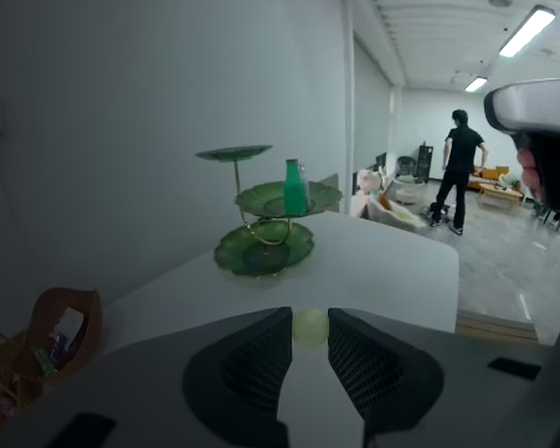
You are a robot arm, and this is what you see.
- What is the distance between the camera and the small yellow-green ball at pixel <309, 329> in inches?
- 4.3 inches
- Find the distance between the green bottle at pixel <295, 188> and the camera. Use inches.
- 11.9 inches
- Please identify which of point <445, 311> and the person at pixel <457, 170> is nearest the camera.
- point <445, 311>
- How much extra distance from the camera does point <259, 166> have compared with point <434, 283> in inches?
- 19.7 inches
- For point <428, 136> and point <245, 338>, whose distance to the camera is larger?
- point <428, 136>
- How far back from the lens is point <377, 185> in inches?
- 111.8 inches
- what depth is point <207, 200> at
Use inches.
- 26.2 inches
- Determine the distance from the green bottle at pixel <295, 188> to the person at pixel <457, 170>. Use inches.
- 119.0 inches
